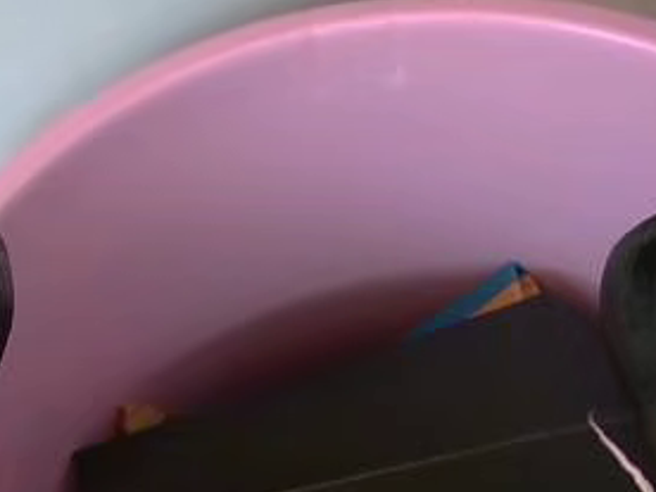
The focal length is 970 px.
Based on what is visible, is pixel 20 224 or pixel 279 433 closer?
pixel 20 224

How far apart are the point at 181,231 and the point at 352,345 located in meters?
0.112

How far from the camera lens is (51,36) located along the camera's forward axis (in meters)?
0.338

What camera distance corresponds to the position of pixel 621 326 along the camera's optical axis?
10.2 centimetres

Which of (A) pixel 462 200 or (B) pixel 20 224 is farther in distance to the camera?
(A) pixel 462 200

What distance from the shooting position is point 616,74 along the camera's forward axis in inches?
12.26

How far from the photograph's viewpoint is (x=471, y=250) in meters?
0.400

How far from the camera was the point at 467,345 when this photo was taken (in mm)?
374

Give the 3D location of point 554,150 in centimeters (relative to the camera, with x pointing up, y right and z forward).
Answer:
(3.4, 7.9, 34.7)

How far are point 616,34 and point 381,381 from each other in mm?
153

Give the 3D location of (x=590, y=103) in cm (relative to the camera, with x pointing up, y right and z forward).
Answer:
(4.7, 8.6, 32.4)

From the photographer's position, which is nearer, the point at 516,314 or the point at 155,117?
the point at 155,117

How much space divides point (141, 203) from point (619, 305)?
27.0 cm

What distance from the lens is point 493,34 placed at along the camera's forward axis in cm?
32.1

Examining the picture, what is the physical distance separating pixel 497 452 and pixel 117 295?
0.152 meters

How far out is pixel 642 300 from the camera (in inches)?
3.81

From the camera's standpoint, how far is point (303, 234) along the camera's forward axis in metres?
0.393

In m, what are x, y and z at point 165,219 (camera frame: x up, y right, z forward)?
(0.010, -0.063, 0.362)

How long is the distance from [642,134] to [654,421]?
0.790ft

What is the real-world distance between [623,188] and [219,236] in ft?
0.497

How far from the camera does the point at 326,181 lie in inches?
14.78
